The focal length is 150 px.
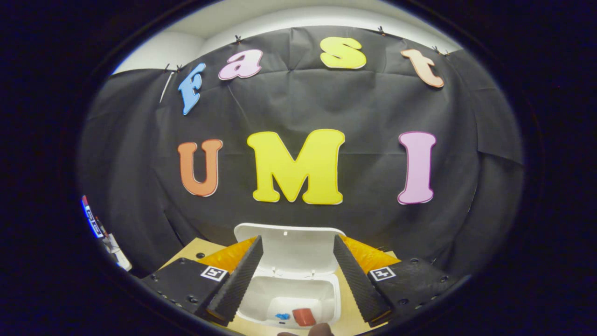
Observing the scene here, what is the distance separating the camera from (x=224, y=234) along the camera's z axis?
0.647 meters

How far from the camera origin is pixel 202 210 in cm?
63.8

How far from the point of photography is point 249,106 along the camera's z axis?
1.635 ft

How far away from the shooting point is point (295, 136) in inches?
19.14

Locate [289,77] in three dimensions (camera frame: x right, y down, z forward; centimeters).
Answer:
(-2.5, -45.0, 44.6)

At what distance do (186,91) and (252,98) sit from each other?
0.458m

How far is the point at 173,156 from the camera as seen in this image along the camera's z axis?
60.2 centimetres

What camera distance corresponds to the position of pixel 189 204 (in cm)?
64.7

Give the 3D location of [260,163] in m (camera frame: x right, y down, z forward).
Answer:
(-0.124, -0.078, 0.529)

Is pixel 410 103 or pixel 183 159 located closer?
pixel 410 103

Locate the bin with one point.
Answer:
(291, 303)

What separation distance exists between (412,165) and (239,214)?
698 mm

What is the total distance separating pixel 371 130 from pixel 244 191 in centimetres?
52.2

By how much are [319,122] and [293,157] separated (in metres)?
0.161

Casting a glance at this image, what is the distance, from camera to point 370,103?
16.13 inches

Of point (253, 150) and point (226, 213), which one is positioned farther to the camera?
point (226, 213)

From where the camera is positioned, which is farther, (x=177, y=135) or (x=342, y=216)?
(x=177, y=135)

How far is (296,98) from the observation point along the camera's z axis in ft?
1.511
